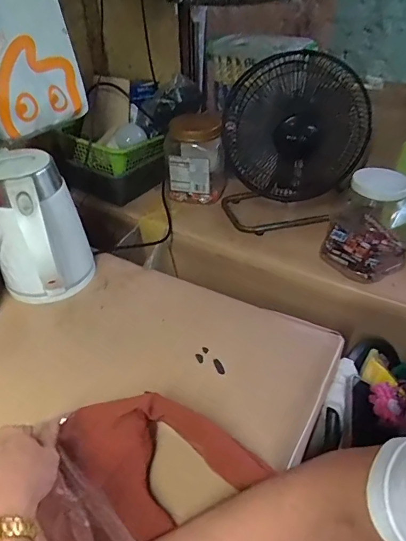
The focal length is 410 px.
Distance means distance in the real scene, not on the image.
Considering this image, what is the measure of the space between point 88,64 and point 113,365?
2.783 ft

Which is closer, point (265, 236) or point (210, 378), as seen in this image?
point (210, 378)

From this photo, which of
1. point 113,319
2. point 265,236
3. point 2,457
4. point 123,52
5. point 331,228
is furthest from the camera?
point 123,52

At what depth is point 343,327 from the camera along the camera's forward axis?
797 mm

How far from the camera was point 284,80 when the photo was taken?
80.0 cm

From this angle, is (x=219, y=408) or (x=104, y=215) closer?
(x=219, y=408)

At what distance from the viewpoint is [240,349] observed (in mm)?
603

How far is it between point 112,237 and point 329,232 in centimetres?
50.1

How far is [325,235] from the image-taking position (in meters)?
0.794

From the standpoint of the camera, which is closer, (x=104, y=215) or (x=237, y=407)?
(x=237, y=407)

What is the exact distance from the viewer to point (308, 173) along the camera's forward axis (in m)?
0.926

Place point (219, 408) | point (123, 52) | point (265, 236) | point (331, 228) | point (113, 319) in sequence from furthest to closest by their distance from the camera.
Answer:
point (123, 52), point (265, 236), point (331, 228), point (113, 319), point (219, 408)

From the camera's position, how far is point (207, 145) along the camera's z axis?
935 mm

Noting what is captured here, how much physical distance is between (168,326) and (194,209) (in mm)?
352

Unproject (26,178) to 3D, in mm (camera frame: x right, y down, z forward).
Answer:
(-249, -130, 586)

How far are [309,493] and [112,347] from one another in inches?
13.50

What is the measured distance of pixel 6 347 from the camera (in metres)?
0.619

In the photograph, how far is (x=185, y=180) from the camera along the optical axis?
36.90 inches

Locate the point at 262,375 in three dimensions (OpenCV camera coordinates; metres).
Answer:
(0.083, 0.146, 0.578)

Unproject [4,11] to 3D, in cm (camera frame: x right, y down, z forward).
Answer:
(-33.3, -43.4, 69.5)

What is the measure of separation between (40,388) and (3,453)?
0.213 m

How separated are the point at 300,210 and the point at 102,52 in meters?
0.623

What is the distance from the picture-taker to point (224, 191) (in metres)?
0.999
